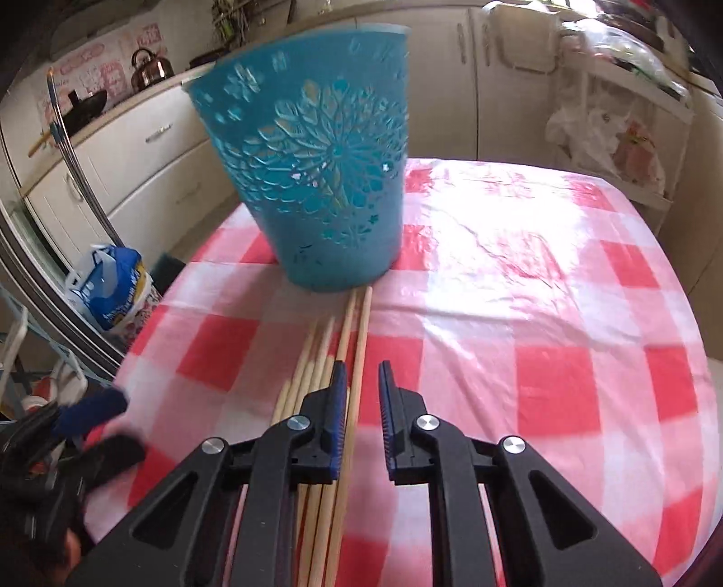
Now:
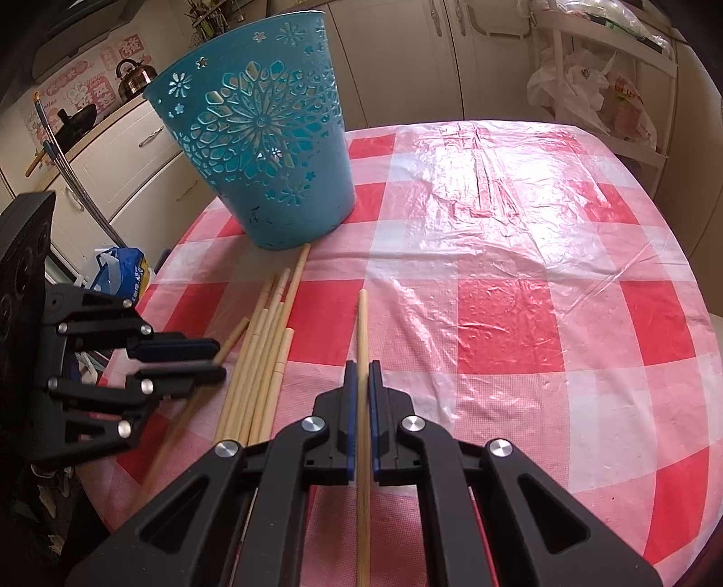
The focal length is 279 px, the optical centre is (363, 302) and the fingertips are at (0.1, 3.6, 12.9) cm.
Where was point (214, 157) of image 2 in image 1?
[269, 181]
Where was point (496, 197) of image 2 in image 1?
[541, 256]
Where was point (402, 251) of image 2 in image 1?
[459, 310]
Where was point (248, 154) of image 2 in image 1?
[313, 186]
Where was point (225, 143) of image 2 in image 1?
[288, 168]
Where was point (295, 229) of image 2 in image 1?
[345, 273]
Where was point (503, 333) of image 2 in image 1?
[553, 399]
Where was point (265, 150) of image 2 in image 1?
[334, 184]
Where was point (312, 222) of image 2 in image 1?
[364, 267]
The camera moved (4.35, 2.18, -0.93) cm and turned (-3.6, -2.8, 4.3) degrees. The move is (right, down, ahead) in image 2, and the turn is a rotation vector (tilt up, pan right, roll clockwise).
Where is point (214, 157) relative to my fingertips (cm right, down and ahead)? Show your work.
In image 1: (269, 181)
Lens distortion: too large to triangulate
Depth by eye: about 13.3 cm
Right of the camera: about -9.0 cm
Down from the camera: about -8.7 cm
Offset = (right, down, depth) - fingertips = (-9.0, -8.7, 13.3) - (0.1, 3.6, 12.9) = (-9.1, -12.3, 0.4) cm
Between the fingers? no
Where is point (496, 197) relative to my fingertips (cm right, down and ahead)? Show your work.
In image 1: (541, 256)
Lens distortion: too large to triangulate
Depth by eye: about 18.3 cm
Right of the camera: about 10.1 cm
Down from the camera: about -8.0 cm
Offset = (right, down, depth) - fingertips = (10.1, -8.0, 18.3) - (0.1, 3.6, 12.9) = (10.0, -11.6, 5.4) cm
Between the fingers? no
